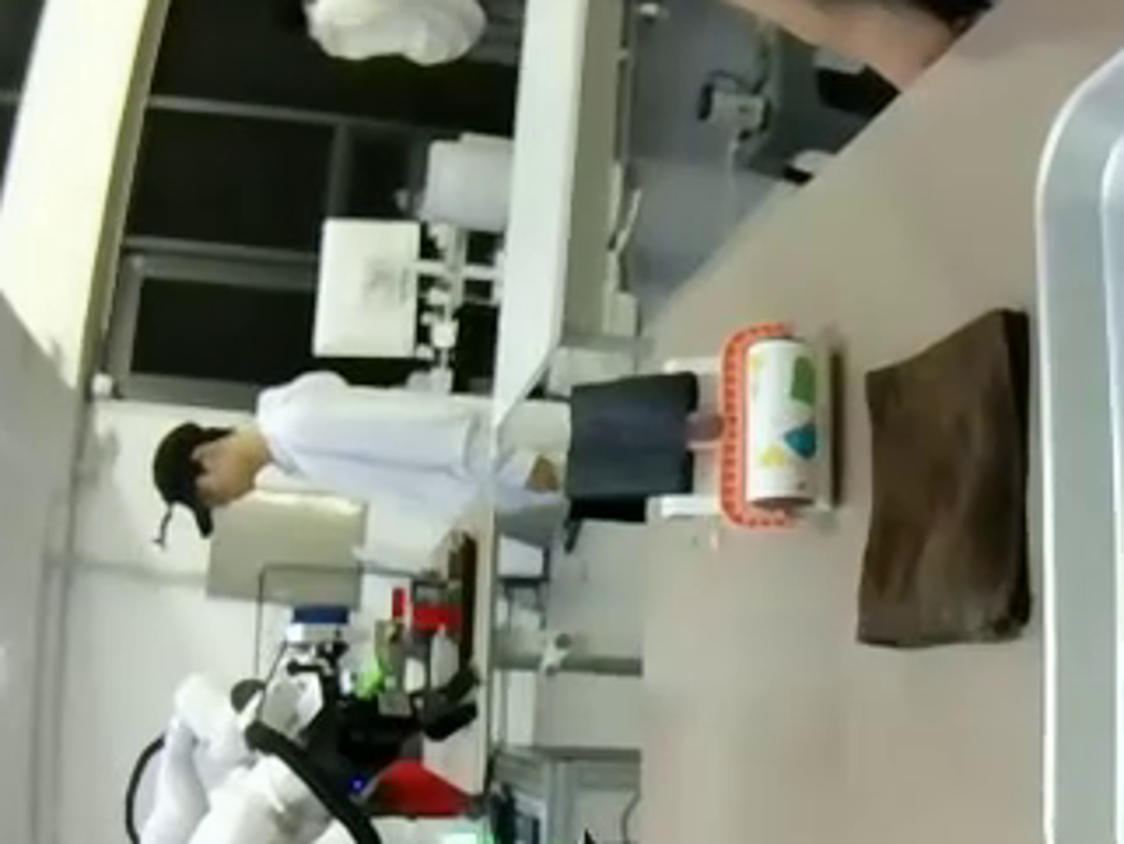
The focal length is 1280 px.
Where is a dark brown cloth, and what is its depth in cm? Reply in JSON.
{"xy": [950, 411], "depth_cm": 64.1}
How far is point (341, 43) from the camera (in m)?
5.486
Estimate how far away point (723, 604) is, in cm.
100.1
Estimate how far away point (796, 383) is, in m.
0.796
